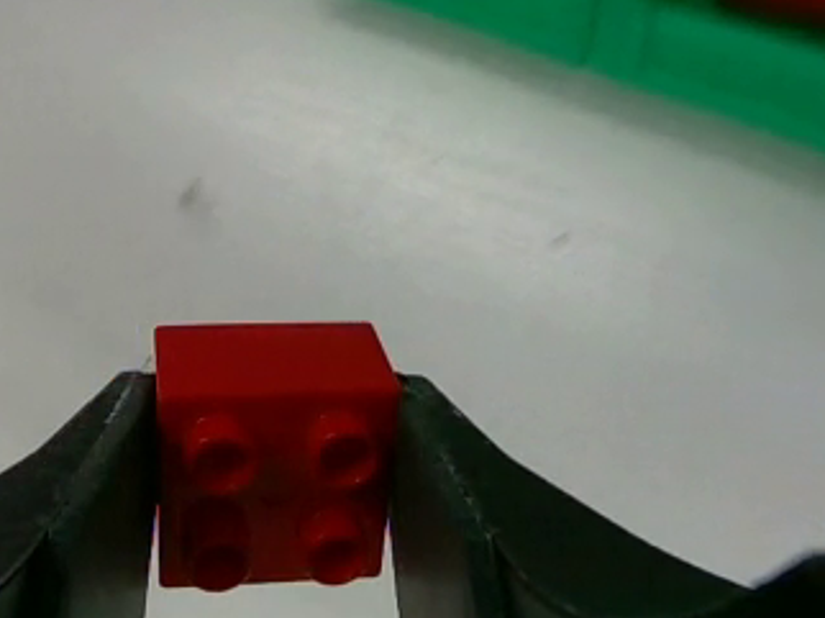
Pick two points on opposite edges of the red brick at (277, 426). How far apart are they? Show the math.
True size: about 3.5 cm
Edges: (275, 323), (281, 582)
Size in pixels = sqrt((281 - 275)^2 + (582 - 323)^2) = 259 px
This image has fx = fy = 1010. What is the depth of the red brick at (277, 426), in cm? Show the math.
Distance = focal length * true size / size in pixels = 1010 * 3.5 / 259 = 13.6 cm
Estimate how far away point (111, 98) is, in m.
0.424
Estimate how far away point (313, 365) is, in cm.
13.3
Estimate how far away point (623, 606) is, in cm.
6.6
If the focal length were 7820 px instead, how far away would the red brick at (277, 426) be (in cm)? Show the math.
Distance = focal length * true size / size in pixels = 7820 * 3.5 / 259 = 105.7 cm
